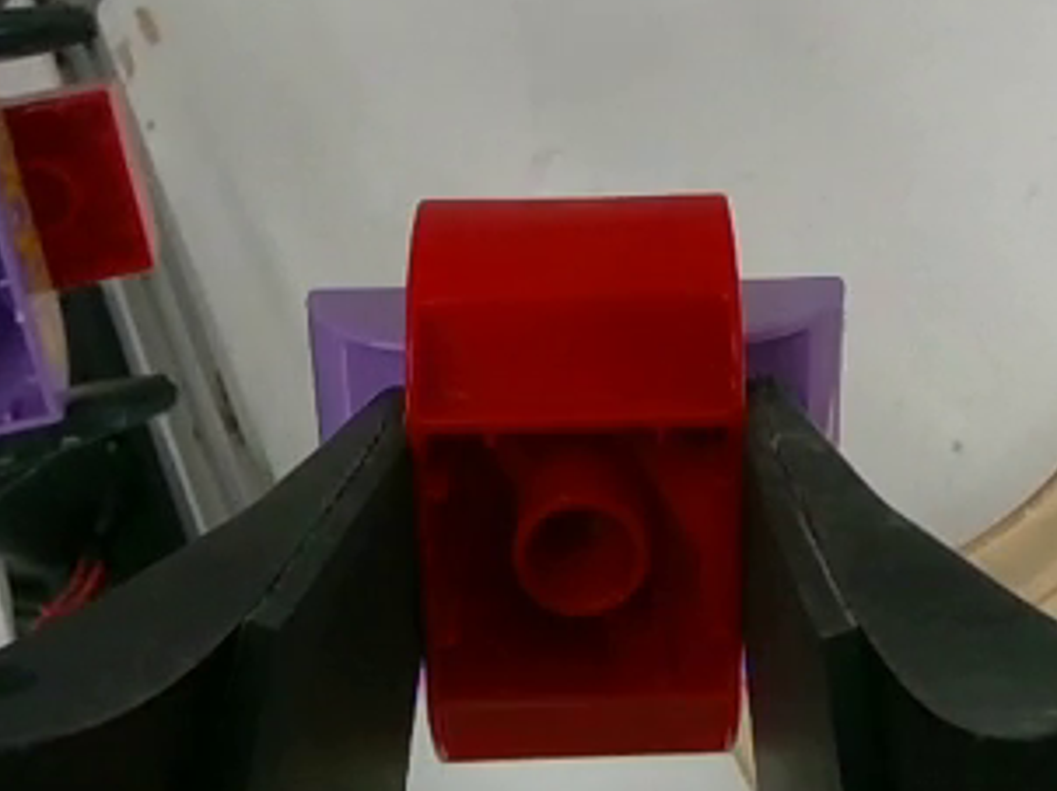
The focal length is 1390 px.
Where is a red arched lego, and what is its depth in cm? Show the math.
Location: (572, 327)
Edge pixels: (570, 200), (585, 752)
Apparent size = sqrt((585 - 570)**2 + (752 - 200)**2) = 552 px
Physical size ~ 5.5 cm
Distance = focal length * physical size / apparent size = 1390 * 5.5 / 552 = 13.8 cm
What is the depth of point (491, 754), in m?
0.141
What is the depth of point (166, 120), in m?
0.622
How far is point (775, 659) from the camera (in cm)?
10.4
